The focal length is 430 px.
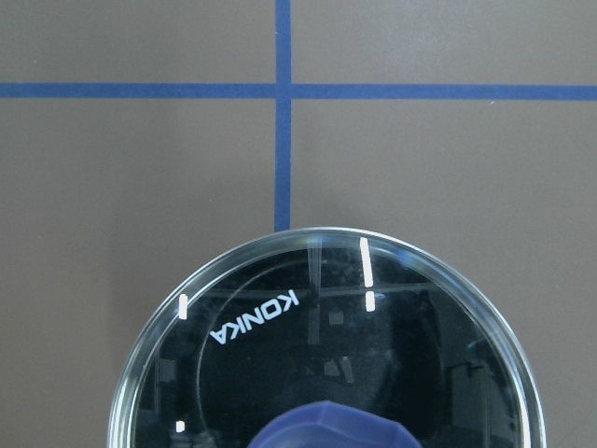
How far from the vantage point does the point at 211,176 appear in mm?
281

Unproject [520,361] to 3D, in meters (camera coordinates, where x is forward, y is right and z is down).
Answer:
(0.207, 0.106, 0.065)

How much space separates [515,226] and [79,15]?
1.048 ft

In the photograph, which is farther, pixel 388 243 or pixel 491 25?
pixel 491 25

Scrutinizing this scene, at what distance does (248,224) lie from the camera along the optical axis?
11.00 inches

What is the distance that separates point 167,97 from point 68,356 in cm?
17.8

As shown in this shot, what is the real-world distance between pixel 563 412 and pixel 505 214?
0.130 metres

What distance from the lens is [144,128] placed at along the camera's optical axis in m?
0.284

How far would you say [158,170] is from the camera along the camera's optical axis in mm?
282

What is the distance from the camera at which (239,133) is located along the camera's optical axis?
283mm

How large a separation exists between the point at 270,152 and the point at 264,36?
78mm

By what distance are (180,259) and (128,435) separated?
0.106 m

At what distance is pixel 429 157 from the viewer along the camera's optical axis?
0.926 feet

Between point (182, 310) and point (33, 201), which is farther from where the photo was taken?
point (33, 201)

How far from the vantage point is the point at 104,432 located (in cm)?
27.0

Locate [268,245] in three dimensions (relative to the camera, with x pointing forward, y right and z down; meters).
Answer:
(0.207, -0.015, 0.009)

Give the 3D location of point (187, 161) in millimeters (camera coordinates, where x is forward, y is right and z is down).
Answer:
(282, -72, -42)

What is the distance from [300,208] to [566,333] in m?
0.188

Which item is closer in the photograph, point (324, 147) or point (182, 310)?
point (182, 310)

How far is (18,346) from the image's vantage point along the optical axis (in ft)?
0.899

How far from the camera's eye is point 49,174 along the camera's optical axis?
28.2 cm
